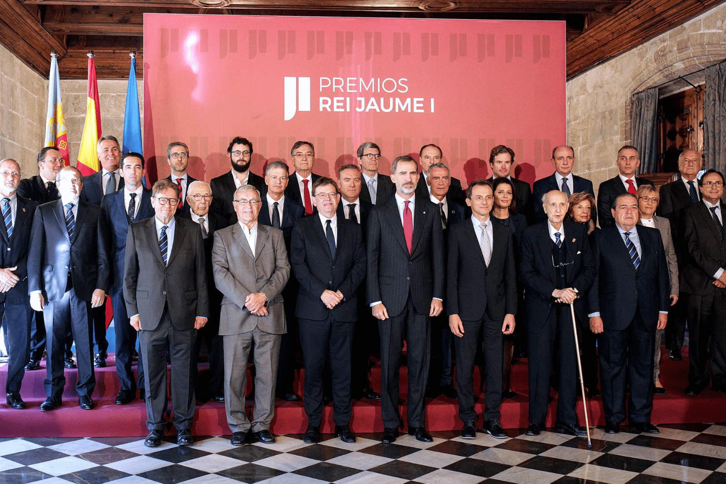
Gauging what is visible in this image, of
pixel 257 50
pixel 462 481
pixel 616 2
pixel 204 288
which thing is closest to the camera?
pixel 462 481

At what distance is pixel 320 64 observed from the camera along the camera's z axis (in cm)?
551

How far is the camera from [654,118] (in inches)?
306

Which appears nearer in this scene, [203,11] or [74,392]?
[74,392]

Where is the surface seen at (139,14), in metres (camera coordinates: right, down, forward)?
(-3.13, -3.18, 8.34)

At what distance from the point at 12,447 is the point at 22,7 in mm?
5804

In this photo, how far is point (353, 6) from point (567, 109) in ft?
15.0

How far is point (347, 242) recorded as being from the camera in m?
3.72

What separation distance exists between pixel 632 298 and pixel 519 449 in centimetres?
120

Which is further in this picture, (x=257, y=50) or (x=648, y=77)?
(x=648, y=77)

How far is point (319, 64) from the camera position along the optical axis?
551 cm

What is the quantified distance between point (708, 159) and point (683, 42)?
1458 millimetres

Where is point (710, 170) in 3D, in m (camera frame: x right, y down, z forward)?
(2.66, -0.55, 4.56)

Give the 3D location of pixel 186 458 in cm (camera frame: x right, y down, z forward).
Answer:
(-100, 122, 337)

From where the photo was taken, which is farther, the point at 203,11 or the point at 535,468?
the point at 203,11

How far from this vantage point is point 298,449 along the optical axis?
354 centimetres

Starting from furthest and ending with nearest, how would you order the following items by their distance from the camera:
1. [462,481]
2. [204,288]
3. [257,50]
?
[257,50] > [204,288] > [462,481]

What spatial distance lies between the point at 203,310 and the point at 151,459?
0.88 metres

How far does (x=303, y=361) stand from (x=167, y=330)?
34.8 inches

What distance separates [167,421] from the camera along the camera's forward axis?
3.72 meters

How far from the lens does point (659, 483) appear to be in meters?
3.01

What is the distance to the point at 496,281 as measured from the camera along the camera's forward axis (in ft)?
12.2

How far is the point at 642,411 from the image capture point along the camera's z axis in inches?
153
